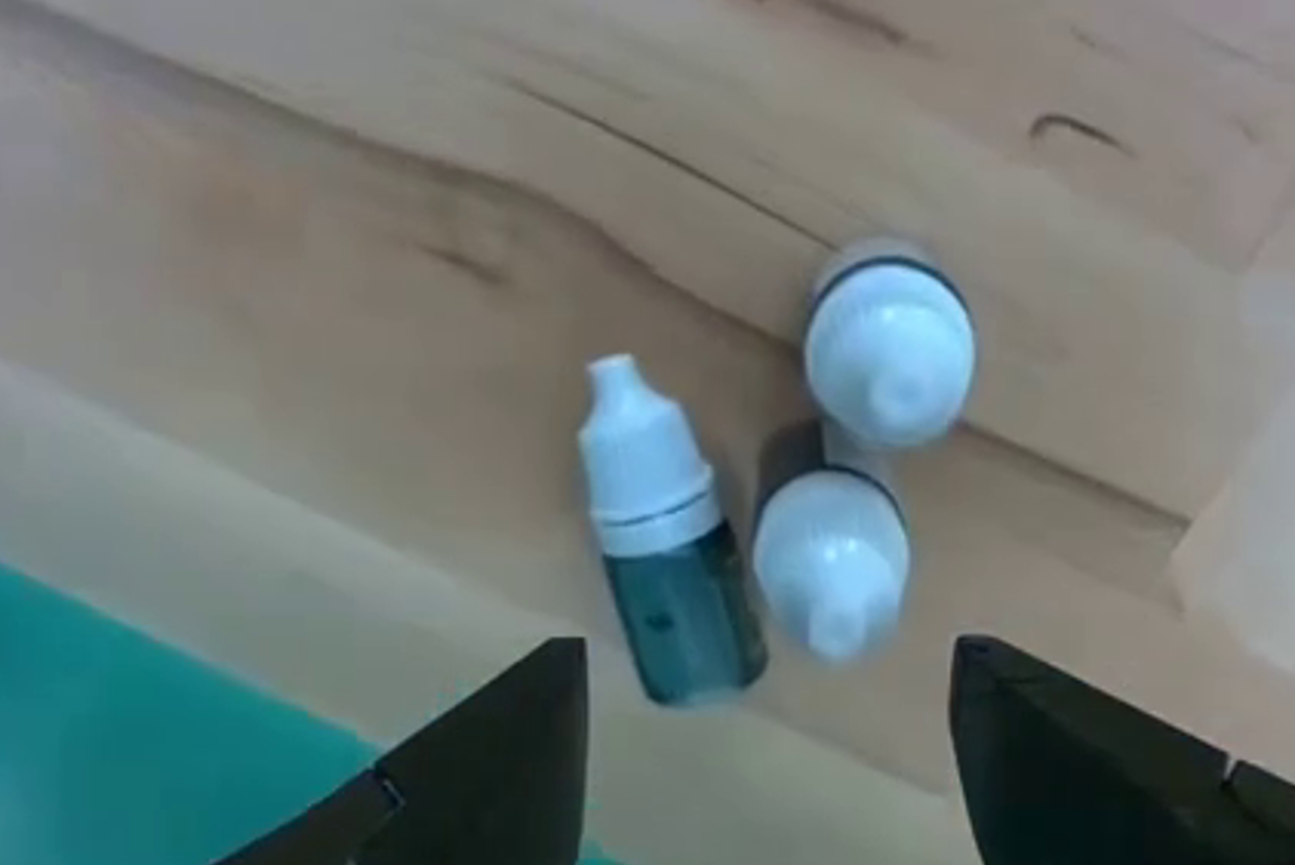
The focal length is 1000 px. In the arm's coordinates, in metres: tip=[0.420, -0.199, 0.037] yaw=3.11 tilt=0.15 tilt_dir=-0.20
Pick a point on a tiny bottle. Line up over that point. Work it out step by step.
Tiny bottle: at (835, 555)
Going straight down, the gripper lands at: (792, 681)
Error right in the picture ≈ 0.005 m
Error up in the picture ≈ 0.015 m
Picture right, in the arm's axes = (cos(yaw), sin(yaw)) = (cos(3.11), sin(3.11)) = (-1.000, 0.032)
Picture up, in the arm's axes = (-sin(yaw), cos(yaw)) = (-0.032, -1.000)
Move = error right * picture right + error up * picture up = 0.005 * (-1.000, 0.032) + 0.015 * (-0.032, -1.000) = (-0.005, -0.015) m
New position = tip + move = (0.420, -0.199) + (-0.005, -0.015) = (0.415, -0.214) m
Distance to move = sqrt((-0.005)^2 + (-0.015)^2) = 0.016 m
Already lined up (within 0.02 m)? 0.016 < 0.02, so yes
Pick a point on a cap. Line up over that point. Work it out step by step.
Cap: at (650, 478)
Going straight down, the gripper lands at: (792, 681)
Error right in the picture ≈ -0.020 m
Error up in the picture ≈ 0.016 m
Picture right, in the arm's axes = (cos(yaw), sin(yaw)) = (cos(3.11), sin(3.11)) = (-1.000, 0.032)
Picture up, in the arm's axes = (-sin(yaw), cos(yaw)) = (-0.032, -1.000)
Move = error right * picture right + error up * picture up = -0.020 * (-1.000, 0.032) + 0.016 * (-0.032, -1.000) = (0.019, -0.017) m
New position = tip + move = (0.420, -0.199) + (0.019, -0.017) = (0.439, -0.216) m
Distance to move = sqrt(0.019^2 + (-0.017)^2) = 0.025 m
Already lined up (within 0.02 m)? 0.025 >= 0.02, so no
